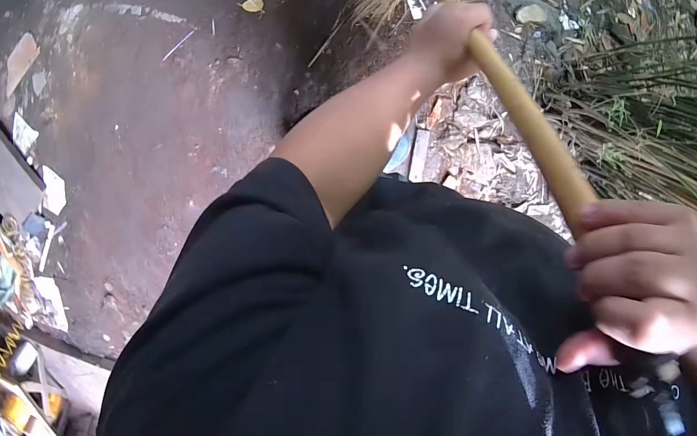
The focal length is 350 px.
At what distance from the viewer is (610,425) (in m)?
0.123

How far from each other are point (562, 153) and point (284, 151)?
0.783 feet

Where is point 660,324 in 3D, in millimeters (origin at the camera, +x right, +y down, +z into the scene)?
(143, 50, 106)

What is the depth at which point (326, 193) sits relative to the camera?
31.8 cm

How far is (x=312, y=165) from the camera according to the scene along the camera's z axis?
1.040 feet

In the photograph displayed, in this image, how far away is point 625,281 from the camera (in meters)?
0.130

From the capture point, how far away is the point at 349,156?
0.329 m

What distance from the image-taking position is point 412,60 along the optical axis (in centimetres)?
36.5

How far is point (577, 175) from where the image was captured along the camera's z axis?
20.0 centimetres

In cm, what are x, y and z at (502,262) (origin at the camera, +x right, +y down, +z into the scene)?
(11.8, 3.4, 24.7)

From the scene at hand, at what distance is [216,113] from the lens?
1.195 meters

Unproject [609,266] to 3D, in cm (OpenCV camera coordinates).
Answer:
(13.5, 2.5, 14.1)

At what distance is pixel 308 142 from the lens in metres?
0.320
